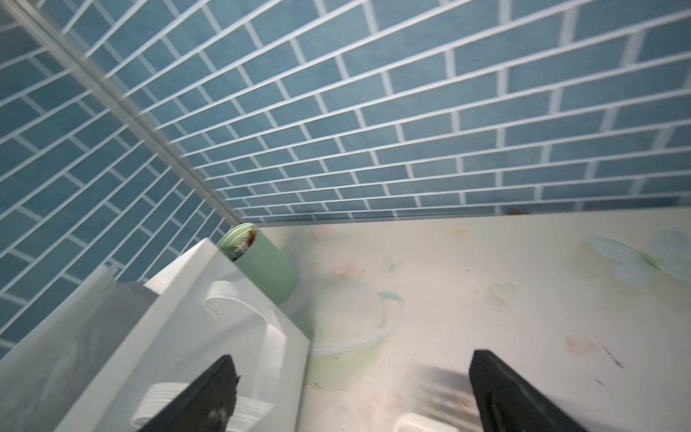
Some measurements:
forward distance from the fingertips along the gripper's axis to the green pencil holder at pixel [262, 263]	35.3 centimetres
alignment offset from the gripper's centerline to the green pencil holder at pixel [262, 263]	left by 18.2 centimetres / down by 20.6 centimetres
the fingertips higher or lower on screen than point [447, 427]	higher
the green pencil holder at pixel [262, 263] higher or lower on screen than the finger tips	higher
